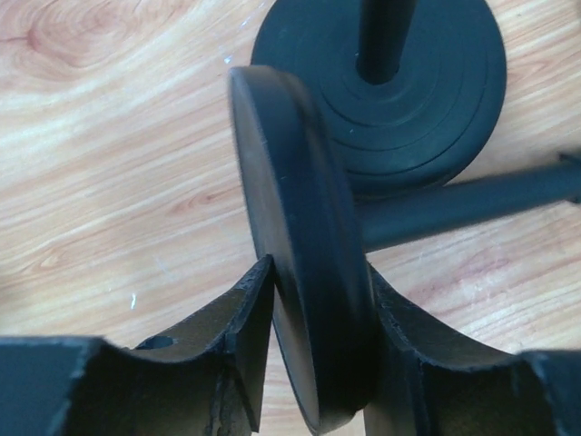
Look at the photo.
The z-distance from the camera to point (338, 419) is 100 mm.
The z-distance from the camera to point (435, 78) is 158 mm.
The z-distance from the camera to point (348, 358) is 92 mm.
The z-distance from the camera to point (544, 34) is 169 mm.
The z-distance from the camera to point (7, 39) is 208 mm.
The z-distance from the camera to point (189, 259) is 194 mm.
